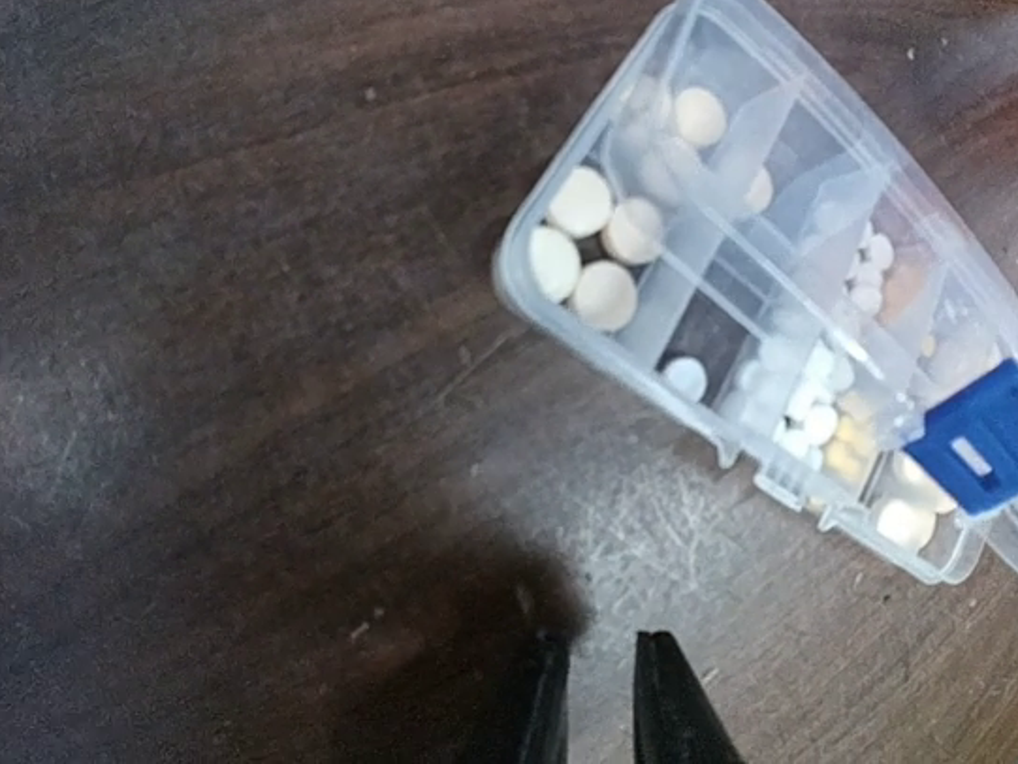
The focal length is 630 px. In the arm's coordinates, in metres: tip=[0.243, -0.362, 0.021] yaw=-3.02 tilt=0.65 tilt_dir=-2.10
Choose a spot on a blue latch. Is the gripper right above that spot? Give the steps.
Blue latch: at (994, 443)
Spot straight below the gripper: (572, 633)
Error right in the image ≈ 0.041 m
Error up in the image ≈ 0.036 m
Image right, in the arm's axes = (cos(yaw), sin(yaw)) = (cos(-3.02), sin(-3.02)) = (-0.993, -0.121)
Image up, in the arm's axes = (-sin(yaw), cos(yaw)) = (0.121, -0.993)
Move = error right · image right + error up · image up = 0.041 · (-0.993, -0.121) + 0.036 · (0.121, -0.993) = (-0.036, -0.041) m
Target = tip + move = (0.243, -0.362) + (-0.036, -0.041) = (0.207, -0.403) m
Distance to move = √((-0.036)² + (-0.041)²) = 0.055 m
Lined up (within 0.02 m)? 0.055 ≥ 0.02, so no
